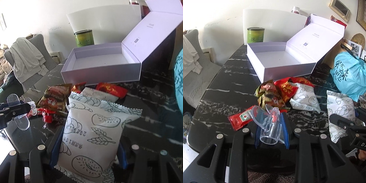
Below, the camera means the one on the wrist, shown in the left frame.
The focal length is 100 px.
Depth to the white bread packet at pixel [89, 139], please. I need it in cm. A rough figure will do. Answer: 8 cm.
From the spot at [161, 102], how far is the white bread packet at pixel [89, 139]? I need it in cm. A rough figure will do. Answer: 21 cm.
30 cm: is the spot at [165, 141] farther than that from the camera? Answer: No.
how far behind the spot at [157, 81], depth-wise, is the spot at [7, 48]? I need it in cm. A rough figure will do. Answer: 128 cm.
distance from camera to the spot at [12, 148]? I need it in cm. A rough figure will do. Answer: 17 cm.
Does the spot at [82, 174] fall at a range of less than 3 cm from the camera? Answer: No.
